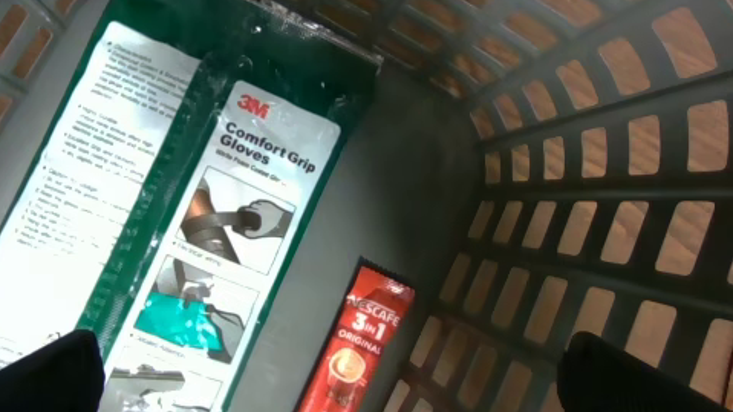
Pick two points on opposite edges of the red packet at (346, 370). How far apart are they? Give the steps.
Physical size ≈ 2.9 cm
Edge pixels: (319, 359), (369, 380)
Size in pixels = √((369 − 319)² + (380 − 359)²) = 54 px
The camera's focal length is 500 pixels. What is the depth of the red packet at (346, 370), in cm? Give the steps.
Depth = focal length × physical size / size in pixels = 500 × 2.9 / 54 = 26.9 cm
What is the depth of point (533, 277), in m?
0.214
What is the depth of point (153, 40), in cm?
25.3
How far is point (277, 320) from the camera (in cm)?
26.8
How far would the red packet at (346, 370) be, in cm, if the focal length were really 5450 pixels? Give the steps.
Depth = focal length × physical size / size in pixels = 5450 × 2.9 / 54 = 292.7 cm
